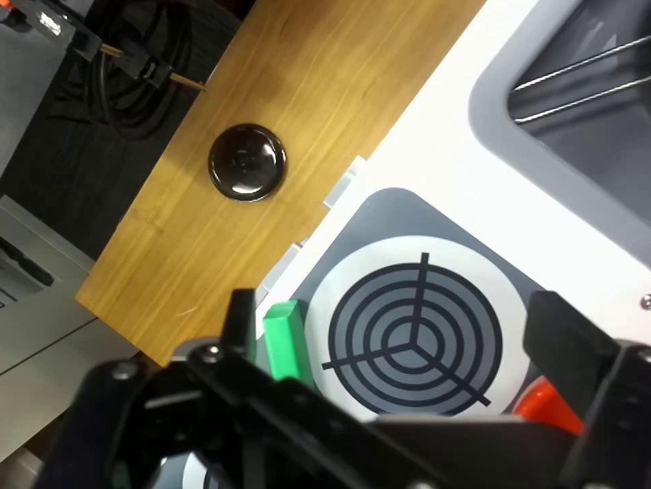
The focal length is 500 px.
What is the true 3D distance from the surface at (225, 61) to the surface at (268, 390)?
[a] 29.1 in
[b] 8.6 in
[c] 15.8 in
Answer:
a
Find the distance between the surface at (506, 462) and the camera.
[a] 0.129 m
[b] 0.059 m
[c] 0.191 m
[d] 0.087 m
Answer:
d
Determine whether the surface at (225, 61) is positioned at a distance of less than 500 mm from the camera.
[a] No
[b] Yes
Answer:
a
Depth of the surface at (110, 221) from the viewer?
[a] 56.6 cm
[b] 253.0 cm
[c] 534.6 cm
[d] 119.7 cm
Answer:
d
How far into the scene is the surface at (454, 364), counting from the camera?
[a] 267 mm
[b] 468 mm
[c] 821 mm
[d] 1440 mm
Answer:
a
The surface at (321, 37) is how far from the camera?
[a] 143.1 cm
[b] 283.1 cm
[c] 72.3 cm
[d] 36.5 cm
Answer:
c
